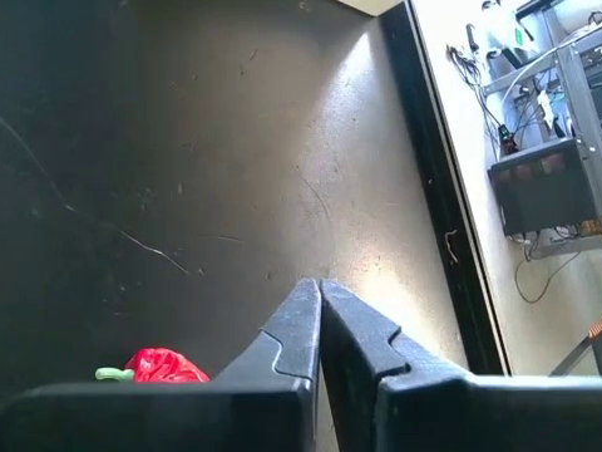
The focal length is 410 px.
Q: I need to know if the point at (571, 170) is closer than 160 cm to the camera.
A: Nope
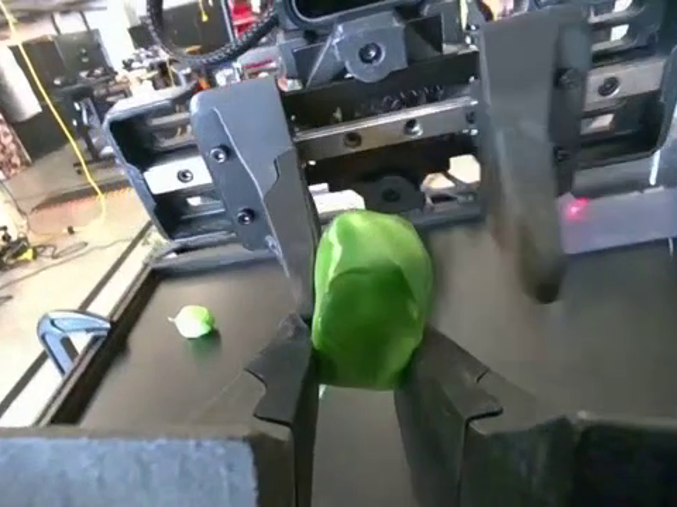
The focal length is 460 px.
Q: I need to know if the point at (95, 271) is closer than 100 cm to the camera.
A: Nope
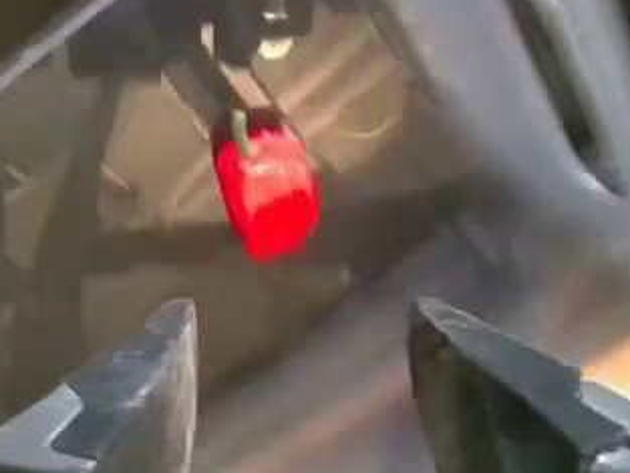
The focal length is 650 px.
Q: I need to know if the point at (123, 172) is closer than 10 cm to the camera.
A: Nope
